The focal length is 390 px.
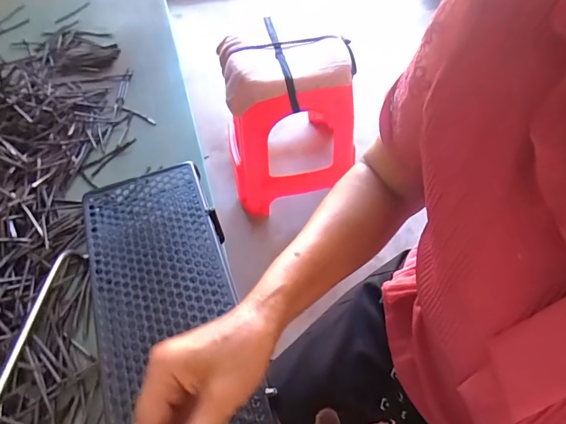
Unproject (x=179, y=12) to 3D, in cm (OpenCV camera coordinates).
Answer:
(-58.1, -111.9, 218.7)

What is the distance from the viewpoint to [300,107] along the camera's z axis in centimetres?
101.7

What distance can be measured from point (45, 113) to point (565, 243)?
29.09 inches

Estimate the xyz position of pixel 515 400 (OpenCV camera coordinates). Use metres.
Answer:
(0.148, 0.120, 0.249)

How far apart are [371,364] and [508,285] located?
0.869 ft

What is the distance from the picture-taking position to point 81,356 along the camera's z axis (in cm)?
45.7

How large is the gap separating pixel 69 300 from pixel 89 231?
0.335 ft

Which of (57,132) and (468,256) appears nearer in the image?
(468,256)

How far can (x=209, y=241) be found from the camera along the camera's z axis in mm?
445

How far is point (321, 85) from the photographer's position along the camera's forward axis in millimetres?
992

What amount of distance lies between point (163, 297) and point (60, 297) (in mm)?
184

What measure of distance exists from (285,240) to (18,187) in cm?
83.4

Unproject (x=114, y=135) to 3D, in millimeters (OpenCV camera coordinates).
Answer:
(-288, -131, 668)

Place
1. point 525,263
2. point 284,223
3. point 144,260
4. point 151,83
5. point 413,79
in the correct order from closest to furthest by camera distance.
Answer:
1. point 525,263
2. point 413,79
3. point 144,260
4. point 151,83
5. point 284,223

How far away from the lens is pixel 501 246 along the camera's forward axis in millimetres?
240

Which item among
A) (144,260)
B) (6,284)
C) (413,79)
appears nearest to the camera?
(413,79)

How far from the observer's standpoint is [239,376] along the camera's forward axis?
0.26 m

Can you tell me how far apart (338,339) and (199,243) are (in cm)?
20.8

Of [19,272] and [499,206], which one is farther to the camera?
[19,272]

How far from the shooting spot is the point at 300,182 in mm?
1203

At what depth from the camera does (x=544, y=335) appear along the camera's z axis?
23.2 cm

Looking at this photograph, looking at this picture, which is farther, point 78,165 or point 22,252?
point 78,165

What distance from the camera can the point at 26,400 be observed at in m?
0.43
